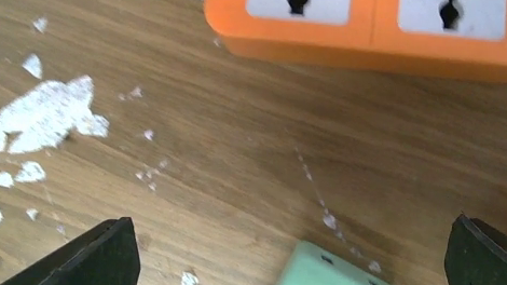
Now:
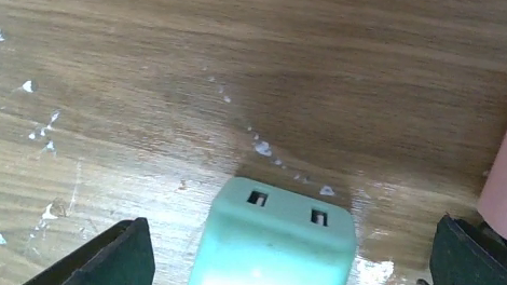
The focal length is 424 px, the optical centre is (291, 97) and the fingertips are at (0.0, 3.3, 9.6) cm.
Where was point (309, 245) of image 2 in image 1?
out of view
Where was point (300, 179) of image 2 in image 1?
[354, 252]
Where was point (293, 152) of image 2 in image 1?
[353, 229]
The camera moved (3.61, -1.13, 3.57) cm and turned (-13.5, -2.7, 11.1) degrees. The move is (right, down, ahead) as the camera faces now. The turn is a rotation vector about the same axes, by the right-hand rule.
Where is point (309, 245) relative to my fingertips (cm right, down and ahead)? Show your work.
Match in image 1: out of view, so can't triangulate
Depth by eye ≈ 10.5 cm
Right of the camera = (x − centre x) × depth ÷ focal length = (309 − 291) × 10.5 ÷ 424 = 0.4 cm
Down from the camera = (y − centre y) × depth ÷ focal length = (245 − 97) × 10.5 ÷ 424 = 3.7 cm
Offset = (right, down, depth) − fingertips = (0.4, 3.7, 10.5) − (0.0, 3.3, 9.6) = (0.4, 0.4, 0.9) cm
Between the fingers? maybe
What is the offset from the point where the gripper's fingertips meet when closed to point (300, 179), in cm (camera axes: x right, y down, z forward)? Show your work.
Match in image 1: (354, 252)
Lens distortion: small
Without the rotation = (354, 252) rotated by (13.5, 2.7, -11.1) degrees = (389, 131)
Shift in x = 389 − 300 = 89 px
Pixels from centre = 389 − 291 = 98 px
Depth = (focal length × move right − pixels from centre × move ahead) ÷ shift = (424 × 3.61 − 98 × 3.57) ÷ 89 = (1530.64 − 349.86) ÷ 89 = 1180.78 ÷ 89 = 13.3 cm
Right of the camera = (x − centre x) × depth ÷ focal length = (300 − 291) × 13.3 ÷ 424 = 0.3 cm
Down from the camera = (y − centre y) × depth ÷ focal length = (179 − 97) × 13.3 ÷ 424 = 2.6 cm
Offset = (right, down, depth) − fingertips = (0.3, 2.6, 13.3) − (0.0, 3.3, 9.6) = (0.3, -0.7, 3.7) cm
Between the fingers? no
